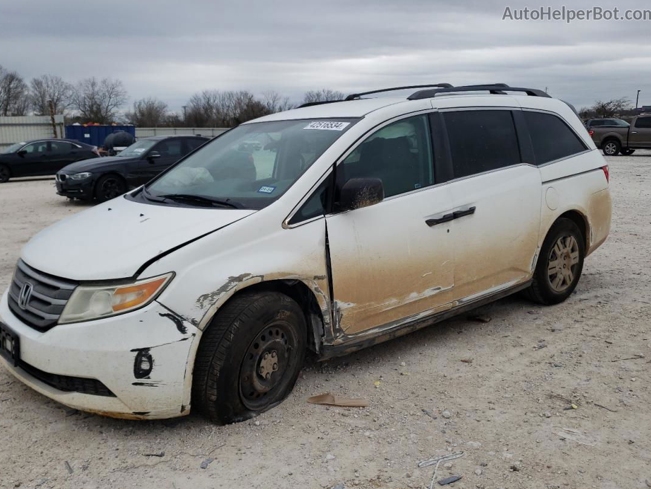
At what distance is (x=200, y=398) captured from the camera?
3.18 m

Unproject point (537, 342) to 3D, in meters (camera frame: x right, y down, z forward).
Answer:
(1.58, 0.73, 4.55)

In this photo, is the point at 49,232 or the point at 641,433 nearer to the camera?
the point at 641,433

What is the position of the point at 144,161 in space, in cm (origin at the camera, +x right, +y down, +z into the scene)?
(-403, -183, 1347)

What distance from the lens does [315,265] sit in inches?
137

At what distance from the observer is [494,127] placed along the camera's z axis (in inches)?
185

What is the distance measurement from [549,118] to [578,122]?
47 centimetres

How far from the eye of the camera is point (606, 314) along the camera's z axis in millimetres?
5133

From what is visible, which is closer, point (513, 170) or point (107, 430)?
point (107, 430)

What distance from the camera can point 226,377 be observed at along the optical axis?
10.4 ft

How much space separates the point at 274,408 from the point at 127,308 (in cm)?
106

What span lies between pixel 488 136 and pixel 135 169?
10.3 metres

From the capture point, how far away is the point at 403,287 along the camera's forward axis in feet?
12.8

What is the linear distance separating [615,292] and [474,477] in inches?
140

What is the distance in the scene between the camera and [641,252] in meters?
7.43

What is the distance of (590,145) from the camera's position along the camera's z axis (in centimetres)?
548

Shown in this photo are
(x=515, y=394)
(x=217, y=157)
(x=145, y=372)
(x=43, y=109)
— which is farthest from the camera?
(x=43, y=109)

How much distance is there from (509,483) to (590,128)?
28.1 m

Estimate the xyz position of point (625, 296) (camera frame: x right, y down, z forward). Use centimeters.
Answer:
(273, 47, 561)

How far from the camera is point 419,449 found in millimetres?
3111

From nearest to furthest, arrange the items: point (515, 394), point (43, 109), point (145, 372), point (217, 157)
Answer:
point (145, 372) → point (515, 394) → point (217, 157) → point (43, 109)

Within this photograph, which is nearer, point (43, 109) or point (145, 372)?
point (145, 372)

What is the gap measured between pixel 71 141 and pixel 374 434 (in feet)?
65.6
